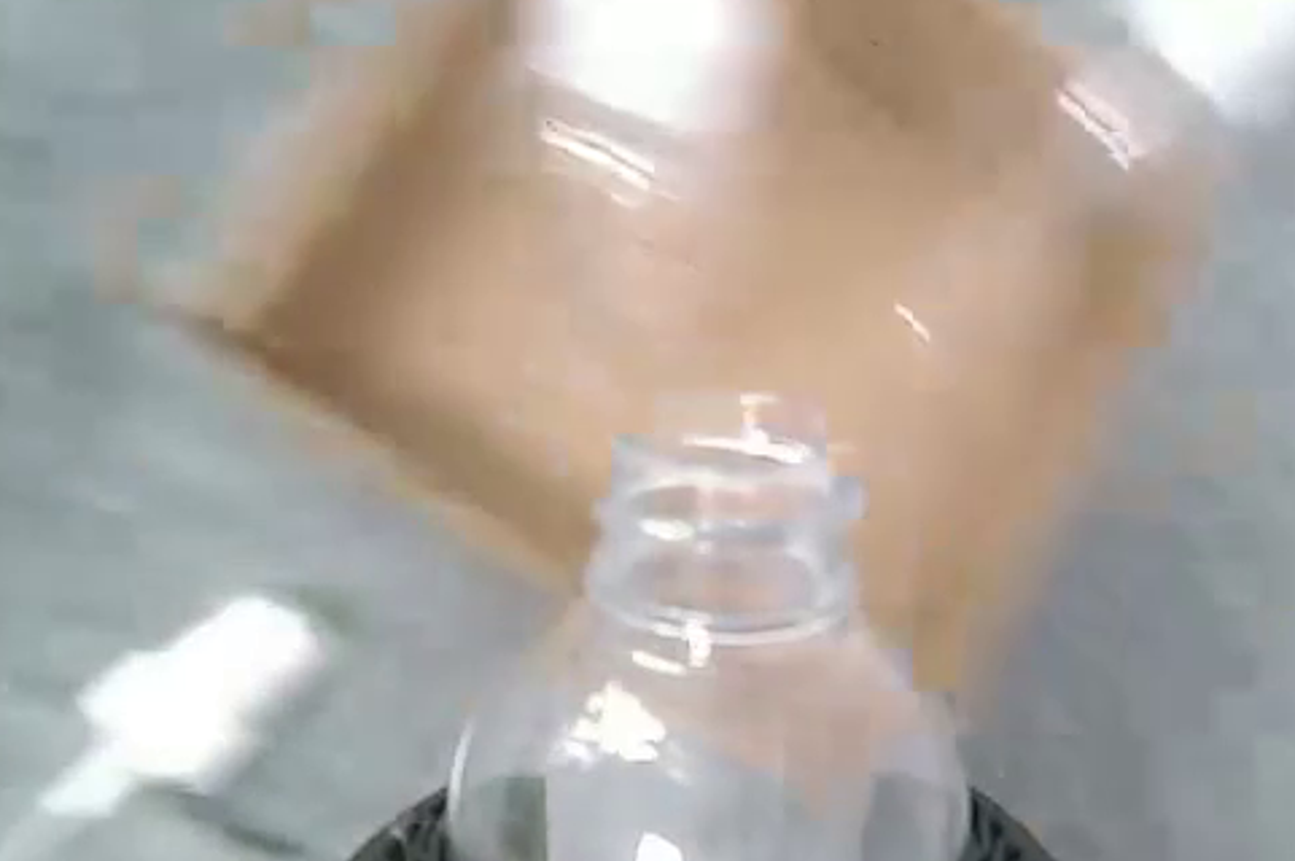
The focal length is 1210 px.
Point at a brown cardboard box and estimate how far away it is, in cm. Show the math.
Pixel: (475, 262)
Edges: (396, 42), (1068, 484)
Apparent size = √((1068 - 396)² + (484 - 42)²) = 804 px
True size ≈ 19.3 cm
Distance from the camera = focal length × true size / apparent size = 1210 × 19.3 / 804 = 29.0 cm
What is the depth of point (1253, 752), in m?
0.299
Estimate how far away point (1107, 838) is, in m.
0.288
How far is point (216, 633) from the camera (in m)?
0.260
